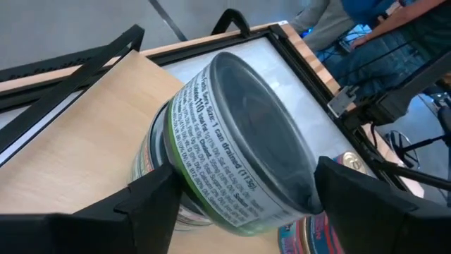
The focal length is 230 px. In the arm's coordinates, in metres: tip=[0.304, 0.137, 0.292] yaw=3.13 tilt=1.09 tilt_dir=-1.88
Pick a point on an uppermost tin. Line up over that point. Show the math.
Uppermost tin: at (244, 149)
Going straight down, the gripper lands at: (248, 169)
Offset right in the picture ≈ -0.017 m
Offset up in the picture ≈ -0.007 m (measured parallel to the ground, though from here the point appears above the landing spot)
Picture right, in the arm's axes = (cos(yaw), sin(yaw)) = (cos(3.13), sin(3.13)) = (-1.000, 0.012)
Picture up, in the arm's axes = (-sin(yaw), cos(yaw)) = (-0.012, -1.000)
Move = offset right × picture right + offset up × picture up = -0.017 × (-1.000, 0.012) + (-0.007) × (-0.012, -1.000) = (0.017, 0.007) m
Target = tip + move = (0.304, 0.137) + (0.017, 0.007) = (0.321, 0.144) m
Length of the move = √(0.017² + 0.007²) = 0.018 m
Lined up already (within 0.02 m)? 0.018 < 0.02, so yes
